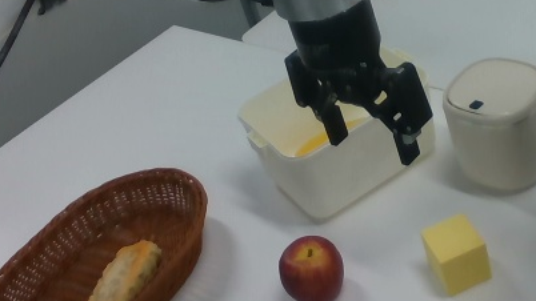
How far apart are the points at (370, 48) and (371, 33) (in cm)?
1.3
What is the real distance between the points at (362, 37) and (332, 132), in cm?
14.5
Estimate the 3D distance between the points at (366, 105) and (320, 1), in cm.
11.7
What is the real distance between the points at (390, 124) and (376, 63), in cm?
5.8
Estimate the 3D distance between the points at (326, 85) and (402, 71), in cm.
8.3
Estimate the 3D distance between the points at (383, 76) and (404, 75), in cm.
2.2
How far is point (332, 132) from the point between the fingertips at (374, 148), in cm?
4.6
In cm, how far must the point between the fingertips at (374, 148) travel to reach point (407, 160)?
5.0
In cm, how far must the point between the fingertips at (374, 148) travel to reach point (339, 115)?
5.0
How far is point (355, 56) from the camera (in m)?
0.693
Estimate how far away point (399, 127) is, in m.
0.721
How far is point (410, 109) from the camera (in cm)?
70.0
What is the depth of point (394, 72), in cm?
69.8
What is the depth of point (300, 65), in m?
0.772
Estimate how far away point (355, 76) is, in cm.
71.9
